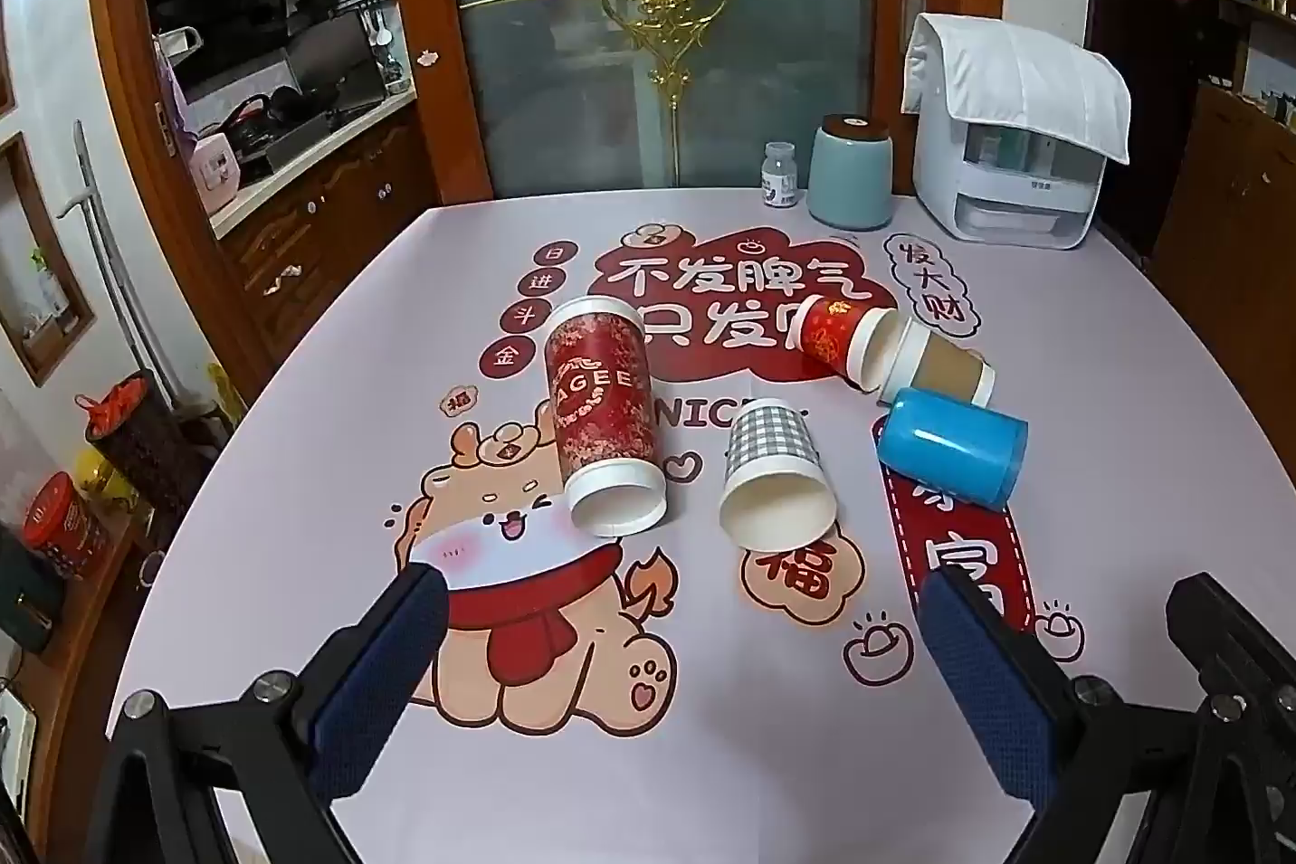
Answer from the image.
> Which side of the tall red cup @ <602, 410> would I tap, left or right as seen in the image, to move it closer to the brown lid?
left
> Listing the tall red cup @ <602, 410> and the brown sleeved cup @ <939, 369> by position from left to right, someone accidentally reversed the order. Which ended up last, the tall red cup @ <602, 410> or the brown sleeved cup @ <939, 369>?
the tall red cup
> Reading the picture downward from its upper edge, which comes last, the brown sleeved cup @ <939, 369> or the brown lid?
the brown sleeved cup
> Using the usual image convention with the origin at the top-left corner, which has a smaller row index: the tall red cup @ <602, 410> or the brown lid?
the brown lid
> Suppose you stand behind the camera facing the same way. Which shoulder, right or left, is the brown lid farther from?
left
